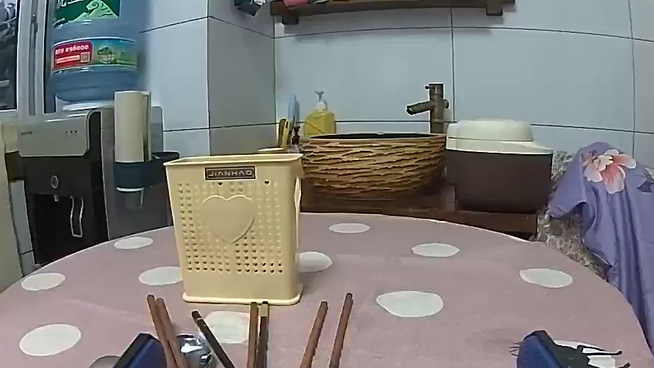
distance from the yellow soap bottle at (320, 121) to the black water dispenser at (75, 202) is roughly 0.76 metres
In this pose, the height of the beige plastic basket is 0.15 metres.
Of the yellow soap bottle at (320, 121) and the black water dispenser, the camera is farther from the yellow soap bottle.
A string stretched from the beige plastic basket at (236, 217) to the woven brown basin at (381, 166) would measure 0.56 metres.
